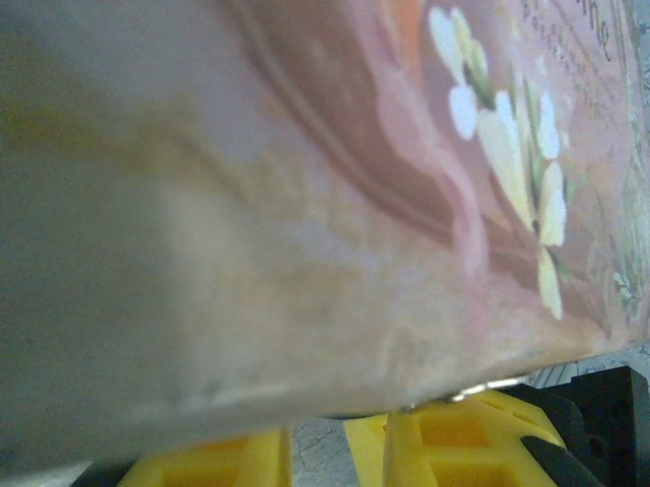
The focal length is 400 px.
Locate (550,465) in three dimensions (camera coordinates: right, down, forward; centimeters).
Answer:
(3.1, 3.1, 5.5)

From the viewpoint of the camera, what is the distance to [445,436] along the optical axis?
70mm

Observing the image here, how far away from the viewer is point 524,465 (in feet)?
0.180

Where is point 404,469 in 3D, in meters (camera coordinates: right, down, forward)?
(0.010, 0.031, 0.054)

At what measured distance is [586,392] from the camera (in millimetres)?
146

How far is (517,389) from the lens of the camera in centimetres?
12.7

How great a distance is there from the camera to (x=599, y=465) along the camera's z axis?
12.7 cm

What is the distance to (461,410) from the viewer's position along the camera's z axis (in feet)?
0.233

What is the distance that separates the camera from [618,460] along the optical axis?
12.7cm

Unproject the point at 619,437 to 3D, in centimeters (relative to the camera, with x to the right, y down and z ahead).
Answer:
(9.5, 6.4, 13.0)

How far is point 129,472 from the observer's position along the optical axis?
54mm

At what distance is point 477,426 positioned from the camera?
6.6 cm
